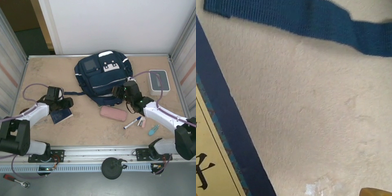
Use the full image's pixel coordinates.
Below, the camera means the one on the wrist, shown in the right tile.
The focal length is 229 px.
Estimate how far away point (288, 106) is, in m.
0.137
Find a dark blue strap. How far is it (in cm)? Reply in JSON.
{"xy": [284, 13], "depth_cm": 13.6}
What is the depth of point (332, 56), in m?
0.147
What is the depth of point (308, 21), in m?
0.140
